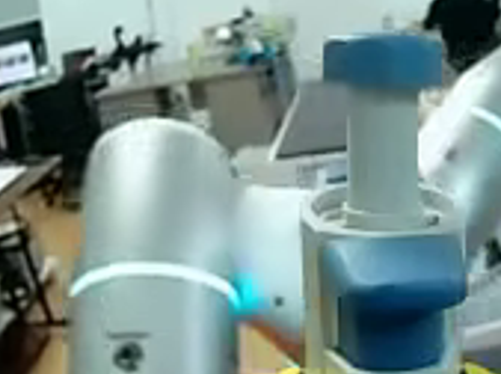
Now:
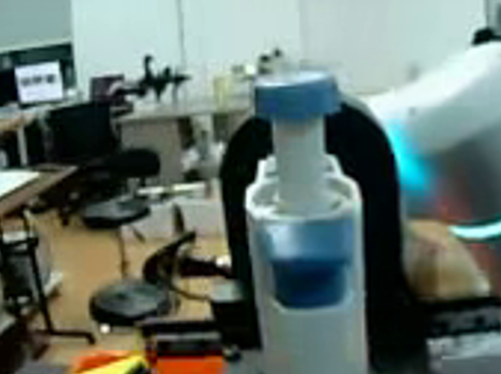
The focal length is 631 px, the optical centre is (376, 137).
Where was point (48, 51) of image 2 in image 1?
[18, 31]
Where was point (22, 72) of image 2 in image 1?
out of view
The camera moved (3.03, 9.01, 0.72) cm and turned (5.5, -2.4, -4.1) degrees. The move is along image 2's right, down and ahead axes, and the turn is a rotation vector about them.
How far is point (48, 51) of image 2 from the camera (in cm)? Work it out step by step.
Same point in image 1: (18, 31)
Lens distortion: too large to triangulate
Depth ≈ 531.9 cm
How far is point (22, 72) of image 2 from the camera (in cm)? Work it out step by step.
Same point in image 1: out of view, so can't triangulate
Depth ≈ 524.5 cm
